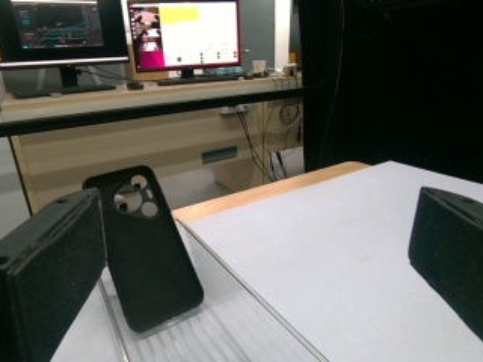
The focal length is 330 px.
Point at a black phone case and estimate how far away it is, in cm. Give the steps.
Pixel: (159, 288)
Edge pixels: (114, 172), (169, 317)
Size in pixels = √((169 − 114)² + (317 − 172)²) = 155 px
Actual size ≈ 16.3 cm
Distance from the camera = focal length × actual size ÷ size in pixels = 330 × 16.3 ÷ 155 = 34.7 cm
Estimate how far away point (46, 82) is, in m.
1.884
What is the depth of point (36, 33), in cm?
151.6
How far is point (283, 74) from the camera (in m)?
1.874
